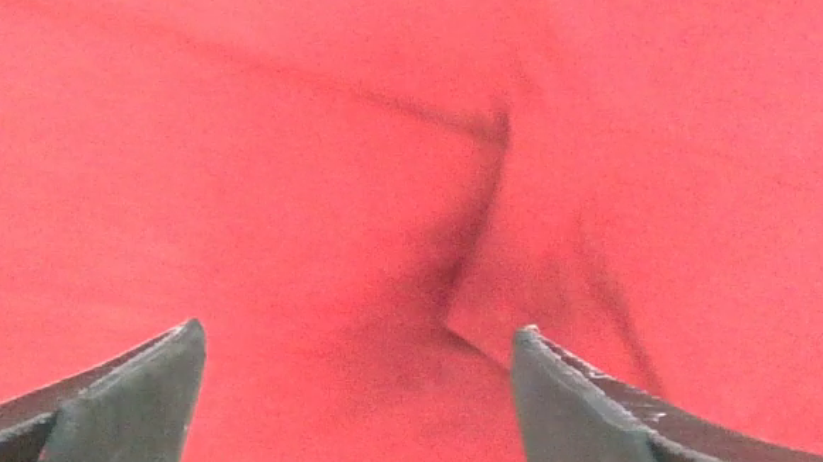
Give the depth of the red cloth @ (371, 150) relative to the camera. Answer in centimeters. Just the number.
27.1
